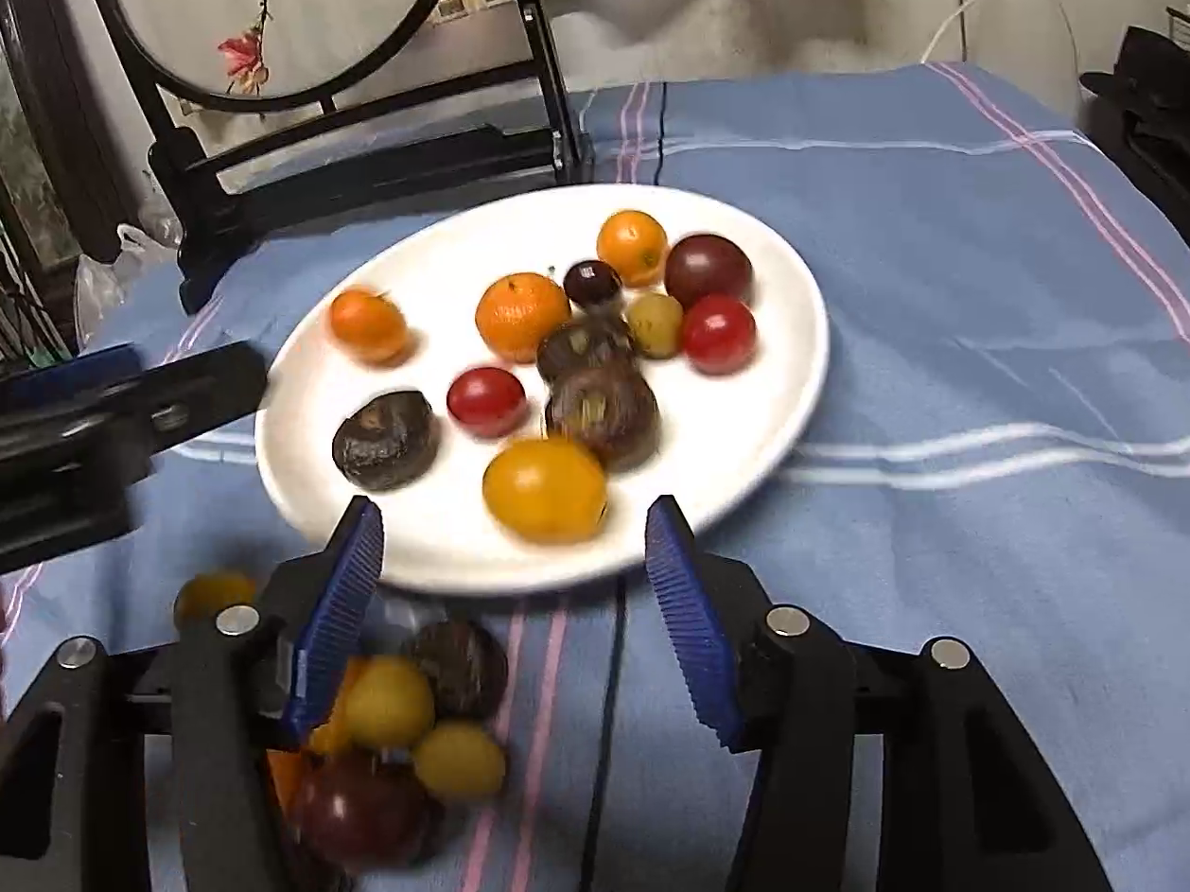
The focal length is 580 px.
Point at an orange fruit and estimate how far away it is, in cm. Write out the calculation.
Position in the image: (520, 307)
Edges: (490, 348), (549, 278)
Apparent size = √((549 - 490)² + (348 - 278)²) = 92 px
True size ≈ 4.1 cm
Depth = focal length × true size / apparent size = 580 × 4.1 / 92 = 25.8 cm
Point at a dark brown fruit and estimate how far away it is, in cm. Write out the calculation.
Position in the image: (383, 448)
Edges: (339, 467), (434, 419)
Apparent size = √((434 - 339)² + (467 - 419)²) = 106 px
True size ≈ 4.4 cm
Depth = focal length × true size / apparent size = 580 × 4.4 / 106 = 24.1 cm
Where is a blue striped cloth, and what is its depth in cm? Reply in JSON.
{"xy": [1009, 260], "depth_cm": 23.3}
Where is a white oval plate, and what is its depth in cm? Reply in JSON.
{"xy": [726, 431], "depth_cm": 20.9}
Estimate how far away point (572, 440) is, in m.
0.20
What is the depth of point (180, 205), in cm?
44.8
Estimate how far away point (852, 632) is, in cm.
14.2
